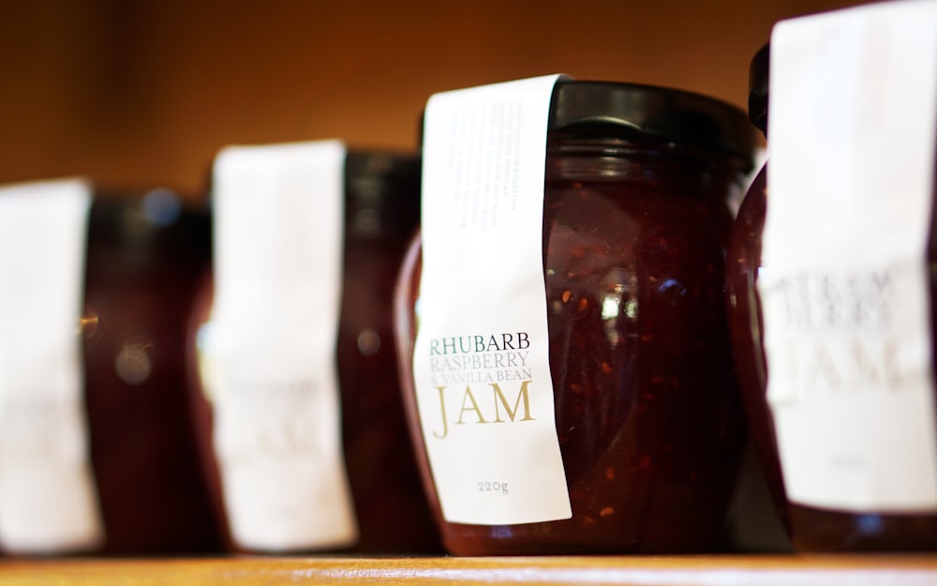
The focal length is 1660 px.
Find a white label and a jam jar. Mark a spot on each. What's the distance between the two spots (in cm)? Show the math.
White label: at (488, 308), depth ≈ 30.2 cm
Jam jar: at (745, 296), depth ≈ 28.6 cm
Difference in the image plane ≈ 4.4 cm
Depth difference = 30.2 - 28.6 = 1.6 cm
Total distance = √(difference in the image plane² + depth difference²) = √(4.4² + 1.6²) = 4.7 cm
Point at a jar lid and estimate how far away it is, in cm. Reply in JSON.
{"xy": [652, 114], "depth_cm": 30.8}
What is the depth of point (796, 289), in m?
0.271
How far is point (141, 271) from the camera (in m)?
0.409
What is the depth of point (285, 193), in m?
0.365
